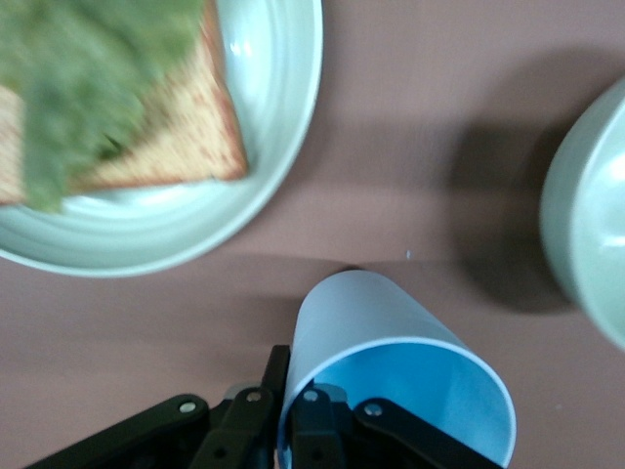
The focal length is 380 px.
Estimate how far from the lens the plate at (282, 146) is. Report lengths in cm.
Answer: 16.2
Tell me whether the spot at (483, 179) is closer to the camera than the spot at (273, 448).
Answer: no
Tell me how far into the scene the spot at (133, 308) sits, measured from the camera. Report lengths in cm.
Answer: 20.3
